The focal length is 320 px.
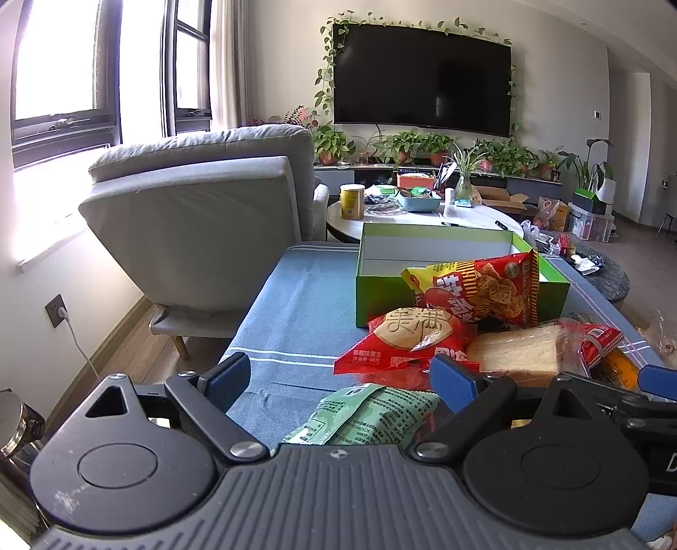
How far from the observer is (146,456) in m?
0.05

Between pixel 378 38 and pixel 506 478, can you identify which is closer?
pixel 506 478

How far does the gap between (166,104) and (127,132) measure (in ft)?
1.38

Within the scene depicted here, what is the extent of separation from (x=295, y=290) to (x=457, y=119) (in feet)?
8.19

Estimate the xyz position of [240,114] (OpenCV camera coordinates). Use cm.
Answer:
(-71.6, -127.3, 204.3)

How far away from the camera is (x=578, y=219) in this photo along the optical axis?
6.865 ft

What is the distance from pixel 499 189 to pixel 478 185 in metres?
0.18

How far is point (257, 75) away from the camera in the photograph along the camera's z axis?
2.09m

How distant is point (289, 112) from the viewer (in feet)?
7.37

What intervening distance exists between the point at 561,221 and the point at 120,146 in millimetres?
2946

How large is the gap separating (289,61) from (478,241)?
7.800 ft

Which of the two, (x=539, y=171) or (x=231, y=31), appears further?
(x=539, y=171)

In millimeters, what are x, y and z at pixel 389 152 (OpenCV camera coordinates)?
(412, -1044, 2330)

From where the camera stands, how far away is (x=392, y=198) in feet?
3.94

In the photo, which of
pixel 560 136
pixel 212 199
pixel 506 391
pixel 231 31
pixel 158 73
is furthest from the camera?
pixel 560 136

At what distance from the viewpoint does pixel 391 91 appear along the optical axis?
2.14m

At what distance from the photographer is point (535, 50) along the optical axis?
6.079 feet

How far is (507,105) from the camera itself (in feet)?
7.01

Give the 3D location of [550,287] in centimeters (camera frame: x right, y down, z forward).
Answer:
(24.9, 0.3, 30.9)

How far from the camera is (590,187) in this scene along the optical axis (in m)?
2.19

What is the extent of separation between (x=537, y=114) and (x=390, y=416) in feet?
10.27

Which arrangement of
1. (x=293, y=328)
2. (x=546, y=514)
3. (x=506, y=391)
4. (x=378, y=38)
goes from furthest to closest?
1. (x=378, y=38)
2. (x=293, y=328)
3. (x=506, y=391)
4. (x=546, y=514)

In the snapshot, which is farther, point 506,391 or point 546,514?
point 506,391
